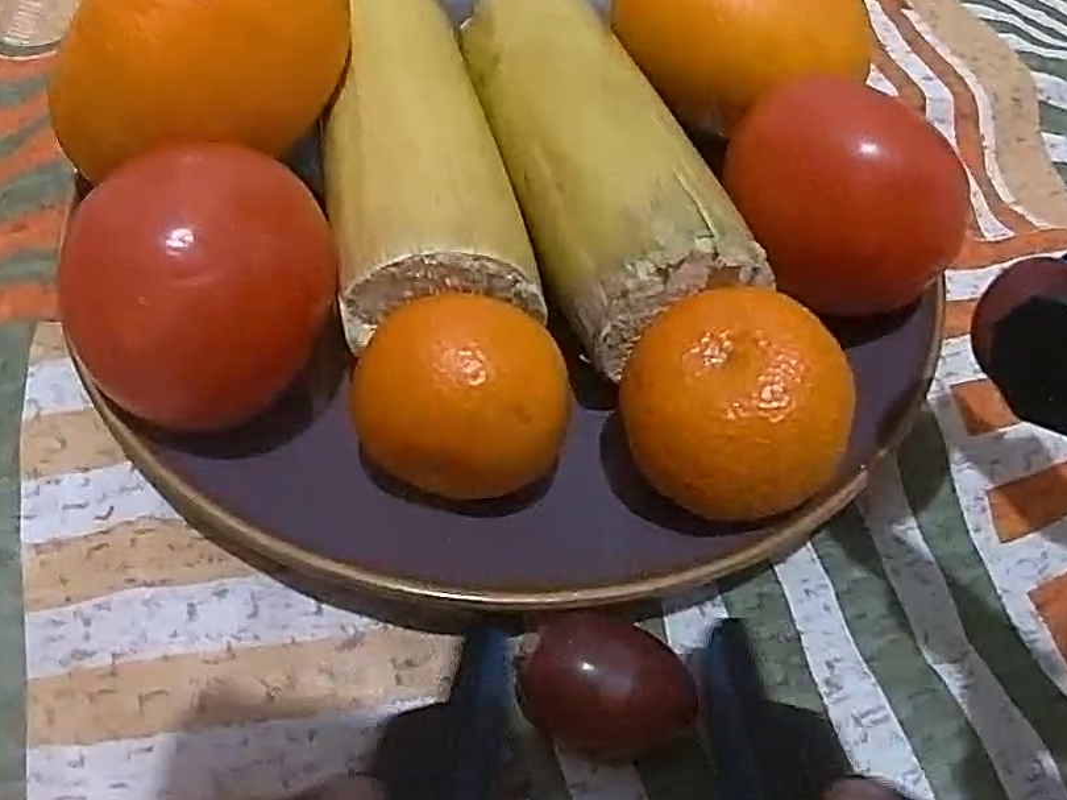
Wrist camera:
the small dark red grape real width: 1.0 in.
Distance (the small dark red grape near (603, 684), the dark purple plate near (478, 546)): 1.1 in.
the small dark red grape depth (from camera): 4.3 in.
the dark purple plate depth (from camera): 4.8 in.
